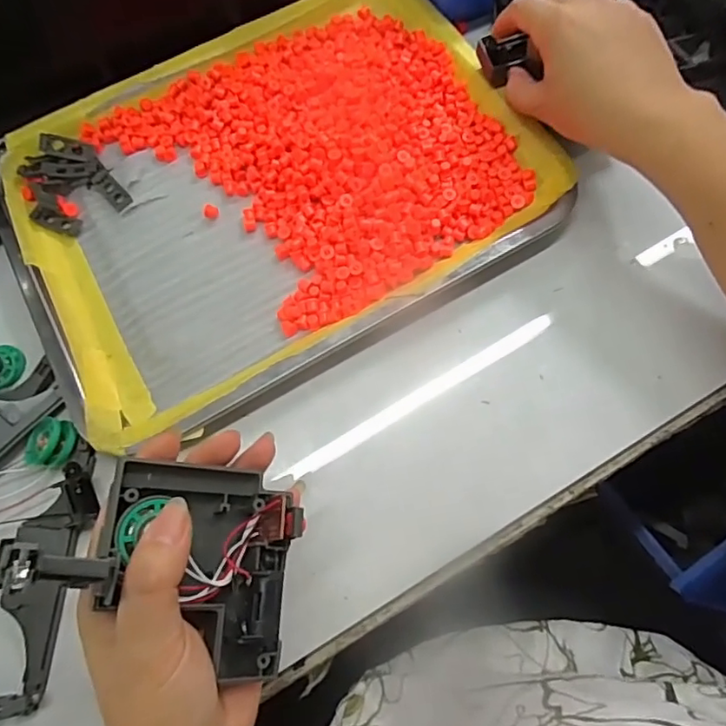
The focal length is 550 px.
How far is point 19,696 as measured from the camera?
10.96 inches

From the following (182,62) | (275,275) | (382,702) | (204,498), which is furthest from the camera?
(182,62)

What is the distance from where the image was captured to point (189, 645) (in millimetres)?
205

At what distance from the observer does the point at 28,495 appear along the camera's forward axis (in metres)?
0.326

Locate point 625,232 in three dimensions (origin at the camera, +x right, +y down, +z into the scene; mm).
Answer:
(176, -88, 367)

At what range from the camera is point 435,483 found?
1.062 feet

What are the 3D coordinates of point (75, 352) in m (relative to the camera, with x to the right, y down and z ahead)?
(-0.180, -0.007, 0.339)

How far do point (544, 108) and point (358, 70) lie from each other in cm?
14.1

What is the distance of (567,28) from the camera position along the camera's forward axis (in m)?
0.298

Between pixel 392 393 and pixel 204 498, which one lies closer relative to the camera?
pixel 204 498

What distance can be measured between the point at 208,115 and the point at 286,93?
0.192 feet

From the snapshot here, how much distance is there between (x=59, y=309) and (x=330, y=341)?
17.9 cm

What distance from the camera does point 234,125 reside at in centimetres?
38.5

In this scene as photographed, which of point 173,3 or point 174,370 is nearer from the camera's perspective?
point 174,370

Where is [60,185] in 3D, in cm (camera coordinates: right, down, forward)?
(-21.3, -12.5, 37.7)

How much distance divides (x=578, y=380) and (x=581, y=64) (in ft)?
0.590

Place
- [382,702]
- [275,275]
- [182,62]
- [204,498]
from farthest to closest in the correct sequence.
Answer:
1. [182,62]
2. [275,275]
3. [382,702]
4. [204,498]

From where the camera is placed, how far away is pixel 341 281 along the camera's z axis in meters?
0.345

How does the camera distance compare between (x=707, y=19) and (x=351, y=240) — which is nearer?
(x=351, y=240)

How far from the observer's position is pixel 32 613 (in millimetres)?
302

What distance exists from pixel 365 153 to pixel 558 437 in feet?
0.715

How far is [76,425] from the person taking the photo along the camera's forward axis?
0.319m

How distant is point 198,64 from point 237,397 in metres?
0.260
